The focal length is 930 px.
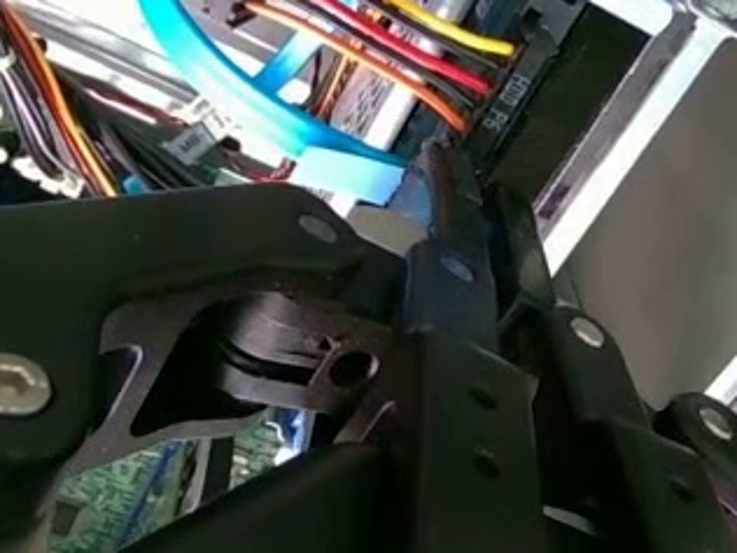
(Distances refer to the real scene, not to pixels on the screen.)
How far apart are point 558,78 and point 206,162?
0.15 metres

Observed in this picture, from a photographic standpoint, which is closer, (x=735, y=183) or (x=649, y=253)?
(x=735, y=183)

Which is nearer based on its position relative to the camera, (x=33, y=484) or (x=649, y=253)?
(x=33, y=484)

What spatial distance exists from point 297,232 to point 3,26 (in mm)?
165

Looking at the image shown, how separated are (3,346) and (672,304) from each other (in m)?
0.20

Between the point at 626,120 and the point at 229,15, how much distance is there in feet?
0.23

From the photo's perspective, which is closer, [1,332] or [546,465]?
[1,332]

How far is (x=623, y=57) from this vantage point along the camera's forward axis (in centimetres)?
15.6

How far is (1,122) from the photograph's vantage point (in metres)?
0.30

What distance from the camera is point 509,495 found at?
81 mm

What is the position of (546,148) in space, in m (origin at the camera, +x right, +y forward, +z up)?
(0.032, 0.165, 0.023)

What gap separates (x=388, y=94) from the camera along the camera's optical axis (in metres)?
0.17

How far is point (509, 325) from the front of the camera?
12.6 cm

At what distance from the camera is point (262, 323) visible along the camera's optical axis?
10.6 cm

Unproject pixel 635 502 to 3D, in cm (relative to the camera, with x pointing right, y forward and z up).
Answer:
(2.6, 8.8, -2.2)

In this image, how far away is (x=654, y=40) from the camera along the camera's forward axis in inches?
6.08

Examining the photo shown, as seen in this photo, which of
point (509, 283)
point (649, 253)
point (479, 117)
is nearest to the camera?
point (509, 283)

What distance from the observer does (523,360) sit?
0.398 feet

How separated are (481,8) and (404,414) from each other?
9.3 centimetres

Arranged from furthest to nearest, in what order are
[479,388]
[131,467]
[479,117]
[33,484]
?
[131,467]
[479,117]
[479,388]
[33,484]

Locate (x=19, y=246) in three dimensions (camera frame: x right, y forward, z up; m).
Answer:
(-0.032, 0.085, 0.003)

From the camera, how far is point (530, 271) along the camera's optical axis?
13.2 cm

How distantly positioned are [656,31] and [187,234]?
3.41 inches
